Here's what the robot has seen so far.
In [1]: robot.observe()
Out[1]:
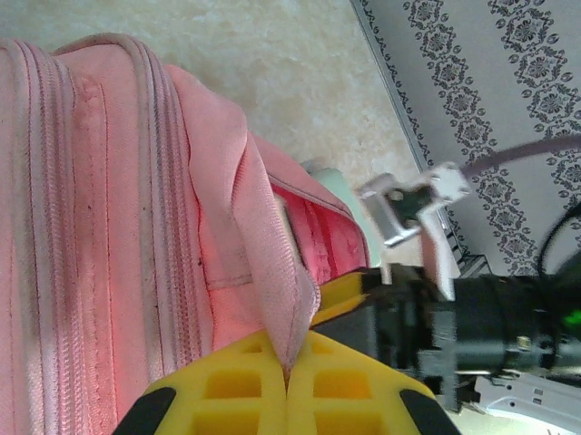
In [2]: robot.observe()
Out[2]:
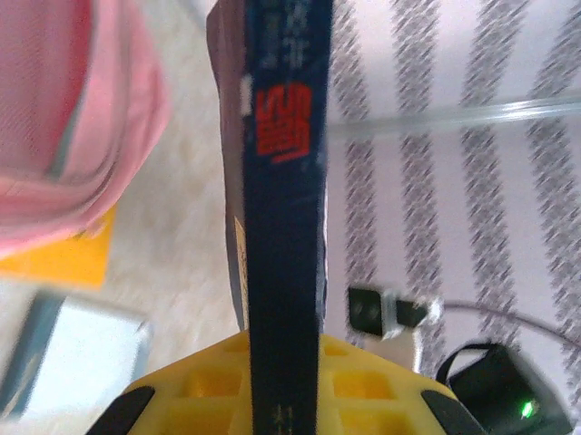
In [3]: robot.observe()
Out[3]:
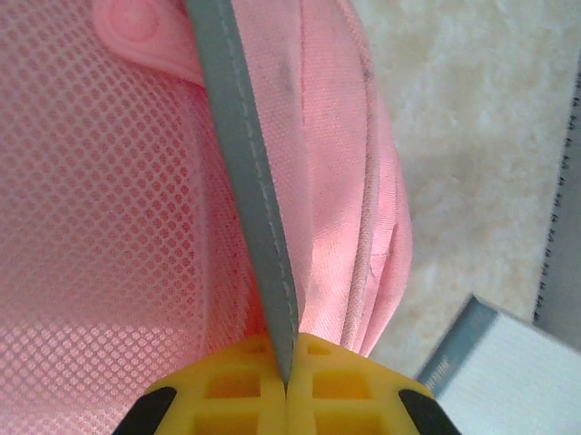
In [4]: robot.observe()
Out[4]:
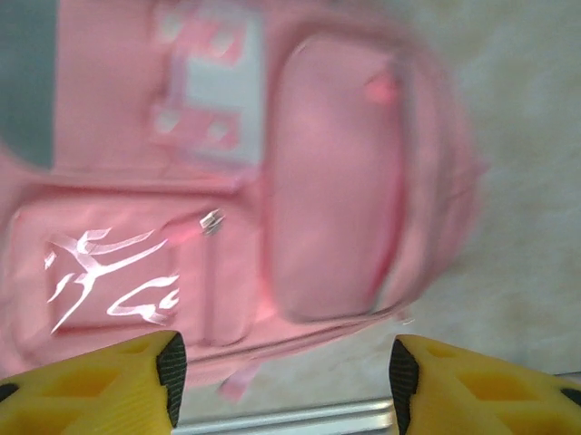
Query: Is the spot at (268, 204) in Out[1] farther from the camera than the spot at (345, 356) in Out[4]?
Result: no
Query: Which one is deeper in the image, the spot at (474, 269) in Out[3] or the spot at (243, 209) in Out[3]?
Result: the spot at (474, 269) in Out[3]
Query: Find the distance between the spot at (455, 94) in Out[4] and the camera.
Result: about 0.415 m
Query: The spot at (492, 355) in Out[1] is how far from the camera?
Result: about 0.194 m
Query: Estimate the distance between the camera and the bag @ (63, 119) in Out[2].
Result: about 0.228 m
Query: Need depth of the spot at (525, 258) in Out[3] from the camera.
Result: about 0.488 m
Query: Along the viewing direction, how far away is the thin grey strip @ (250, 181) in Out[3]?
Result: about 0.072 m
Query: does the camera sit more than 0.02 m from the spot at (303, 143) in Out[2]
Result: yes
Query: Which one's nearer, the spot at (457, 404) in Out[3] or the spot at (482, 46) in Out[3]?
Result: the spot at (457, 404) in Out[3]
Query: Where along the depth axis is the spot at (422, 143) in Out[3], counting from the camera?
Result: about 0.336 m
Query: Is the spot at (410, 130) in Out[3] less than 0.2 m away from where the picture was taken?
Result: no
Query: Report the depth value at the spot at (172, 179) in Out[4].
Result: about 0.238 m
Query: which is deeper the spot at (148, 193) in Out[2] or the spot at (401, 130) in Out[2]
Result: the spot at (401, 130) in Out[2]
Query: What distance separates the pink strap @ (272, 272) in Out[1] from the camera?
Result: about 0.089 m
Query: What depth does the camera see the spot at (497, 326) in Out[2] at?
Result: about 0.705 m
